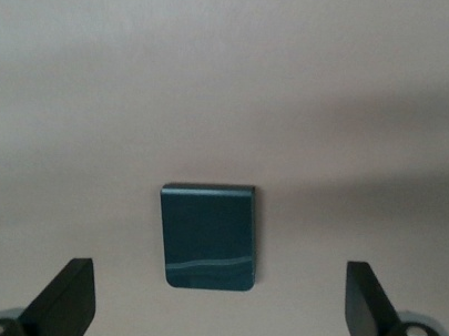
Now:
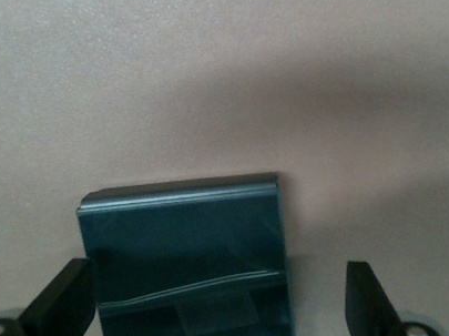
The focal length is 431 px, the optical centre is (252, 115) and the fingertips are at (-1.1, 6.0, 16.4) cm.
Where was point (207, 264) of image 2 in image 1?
[214, 244]
